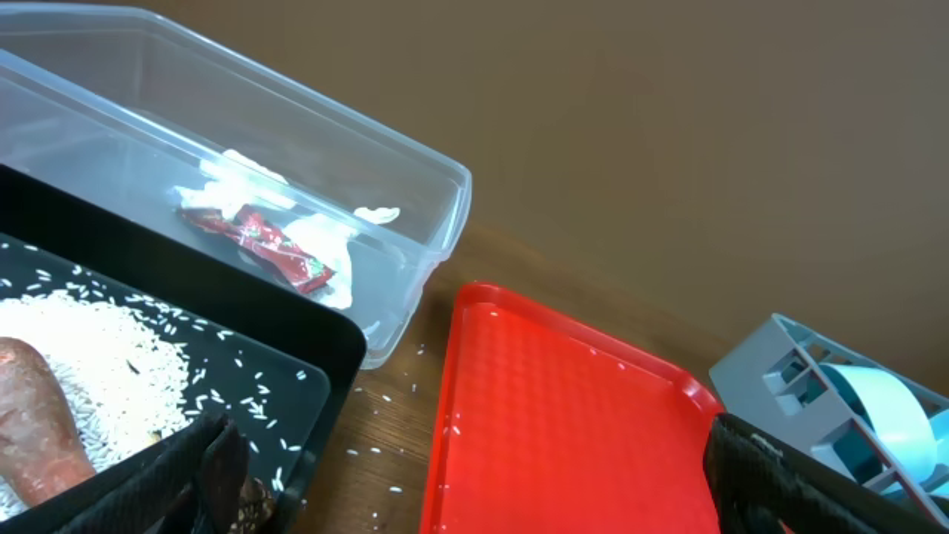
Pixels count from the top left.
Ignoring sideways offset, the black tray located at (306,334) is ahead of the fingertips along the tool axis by 18.7 centimeters.
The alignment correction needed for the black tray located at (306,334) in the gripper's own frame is 10.8 centimeters left and 10.2 centimeters down.
